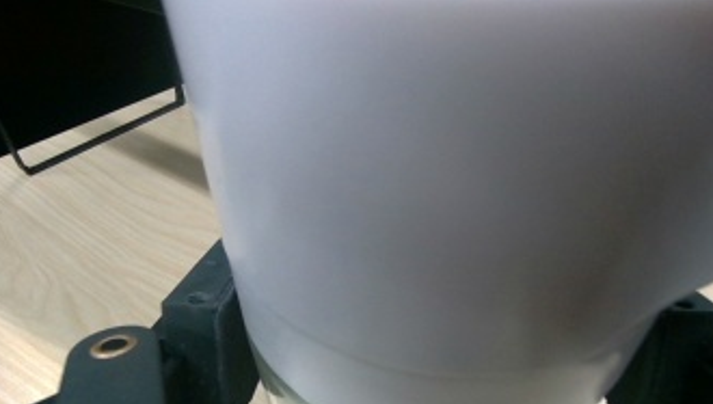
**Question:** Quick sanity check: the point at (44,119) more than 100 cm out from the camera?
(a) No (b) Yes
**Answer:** (a) No

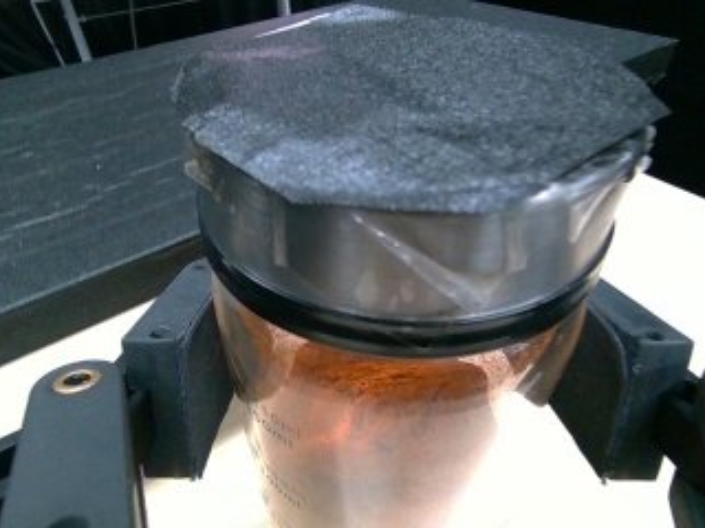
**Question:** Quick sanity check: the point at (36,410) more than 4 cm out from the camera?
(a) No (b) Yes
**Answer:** (b) Yes

